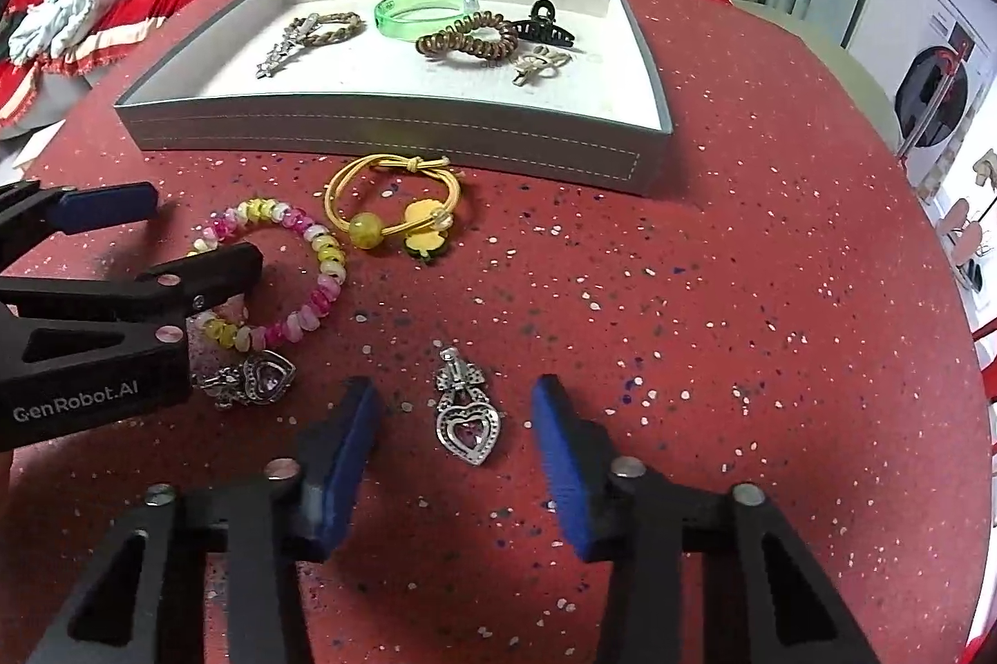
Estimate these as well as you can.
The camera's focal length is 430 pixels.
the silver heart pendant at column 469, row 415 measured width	1.9 centimeters.
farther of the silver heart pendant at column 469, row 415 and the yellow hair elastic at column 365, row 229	The yellow hair elastic.
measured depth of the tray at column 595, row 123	14.5 centimeters.
